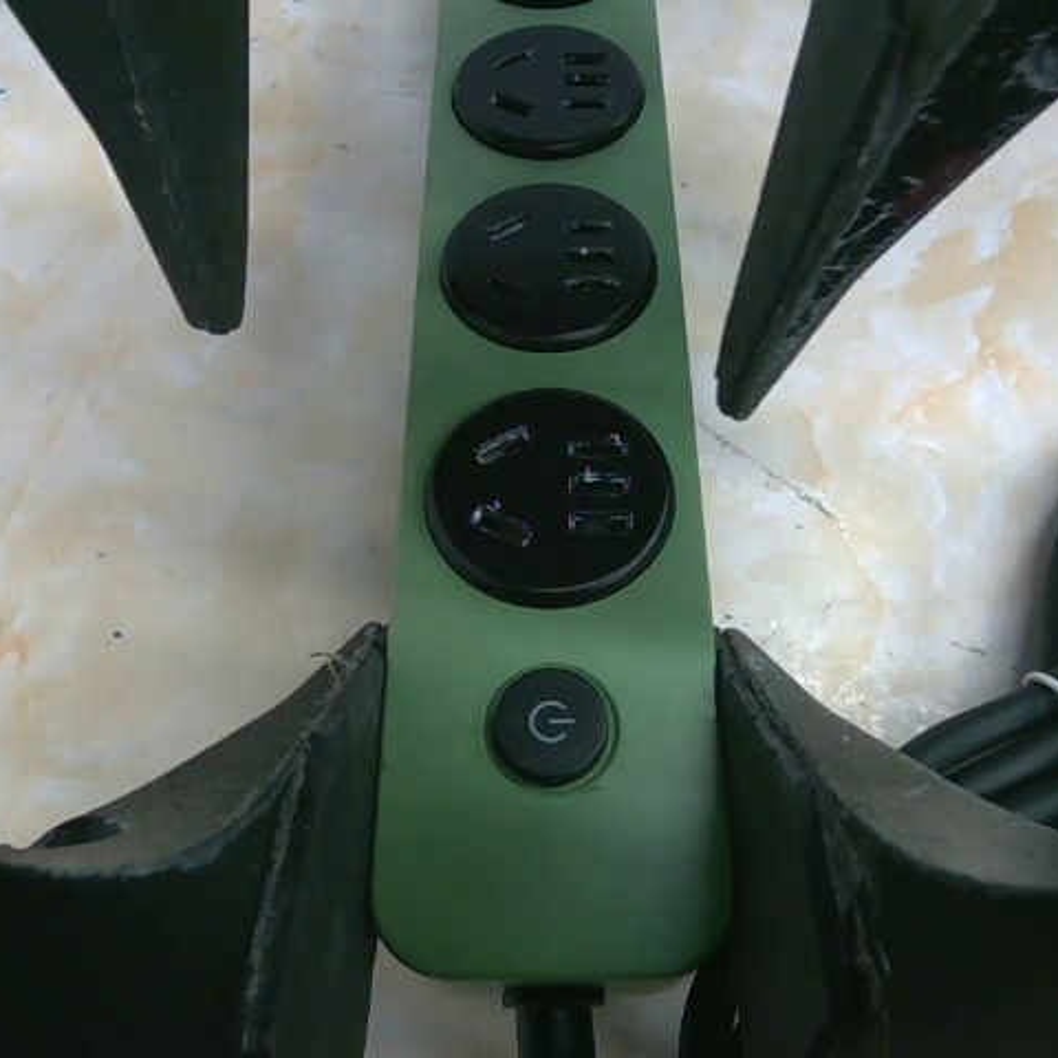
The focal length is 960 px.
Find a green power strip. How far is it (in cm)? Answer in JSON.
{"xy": [549, 869], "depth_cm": 11.6}
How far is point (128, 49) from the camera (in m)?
0.105
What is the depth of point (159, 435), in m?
0.190
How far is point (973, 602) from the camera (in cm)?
18.5
